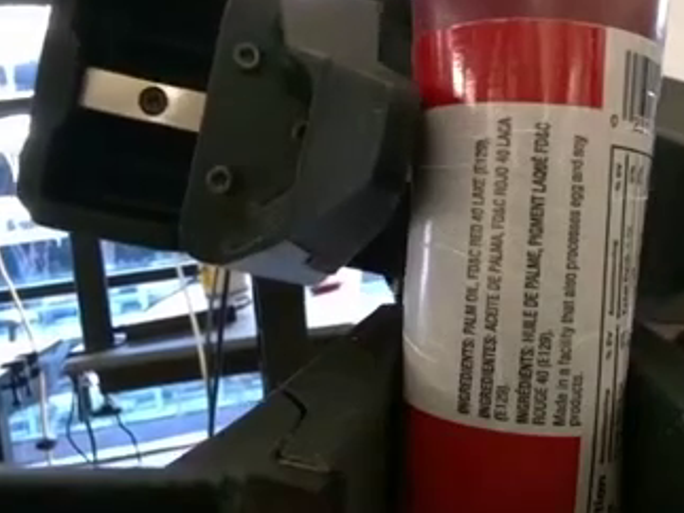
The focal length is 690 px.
From the current fingertip position, the small red bottle is reached by moving zero inches to the right, one inch up and one inch back.
